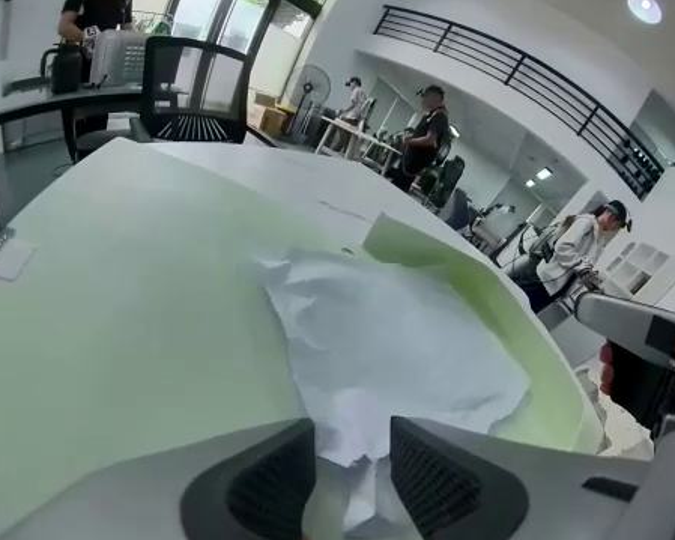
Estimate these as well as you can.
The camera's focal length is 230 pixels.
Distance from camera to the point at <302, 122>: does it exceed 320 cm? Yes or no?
Yes.
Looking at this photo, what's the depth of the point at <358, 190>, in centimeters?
50.9 cm.
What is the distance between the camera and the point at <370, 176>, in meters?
0.676 m.
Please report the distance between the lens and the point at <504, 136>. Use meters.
4.421 m.
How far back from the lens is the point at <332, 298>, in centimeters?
18.9 cm.
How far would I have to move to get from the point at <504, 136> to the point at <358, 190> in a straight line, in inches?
249.0 in.
